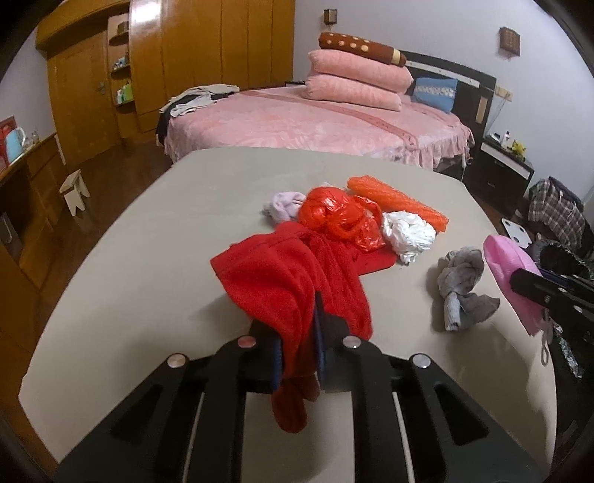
> whats closer to the camera the spot at pixel 483,201 or the spot at pixel 411,211
The spot at pixel 411,211 is nearer.
> whats closer to the camera the spot at pixel 147,105 or the spot at pixel 373,81
The spot at pixel 373,81 is nearer.
> whats closer to the camera the spot at pixel 235,176 or the spot at pixel 218,121
The spot at pixel 235,176 is nearer.
> Give me the range from the camera to the spot at pixel 426,310. Measure in metres.
It's roughly 0.172 m from the lens.
> Distance, the spot at pixel 426,310 to the spot at pixel 147,105 in metres?
The distance is about 3.110 m.
> Based on this photo, what's the distance between the spot at pixel 373,81 and the spot at pixel 483,201 in metres?
Roughly 1.211 m.
